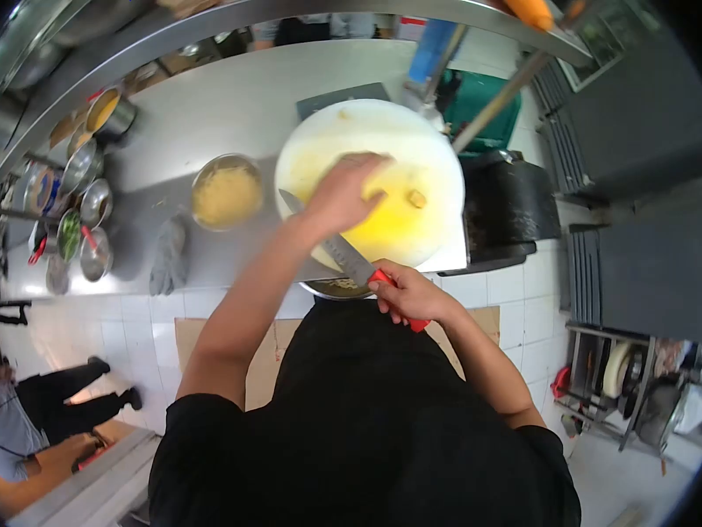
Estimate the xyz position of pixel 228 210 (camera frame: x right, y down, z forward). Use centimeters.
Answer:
(-25.5, -11.3, 52.1)

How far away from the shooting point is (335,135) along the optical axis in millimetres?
485

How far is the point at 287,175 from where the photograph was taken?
1.572 ft

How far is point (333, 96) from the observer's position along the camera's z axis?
555mm

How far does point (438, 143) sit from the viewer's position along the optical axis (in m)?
0.486

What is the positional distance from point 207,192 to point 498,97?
0.583 m

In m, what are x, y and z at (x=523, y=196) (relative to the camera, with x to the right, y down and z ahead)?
(0.455, -0.177, 0.588)

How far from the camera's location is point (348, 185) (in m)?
0.355

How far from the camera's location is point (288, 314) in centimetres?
134.9

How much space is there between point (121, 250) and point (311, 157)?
1.989 ft

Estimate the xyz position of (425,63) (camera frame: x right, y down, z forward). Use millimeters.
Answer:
(180, -463, 486)

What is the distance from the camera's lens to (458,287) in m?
1.413

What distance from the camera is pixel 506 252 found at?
2.199ft

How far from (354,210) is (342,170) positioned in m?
0.061

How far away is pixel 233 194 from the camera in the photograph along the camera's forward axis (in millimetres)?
514
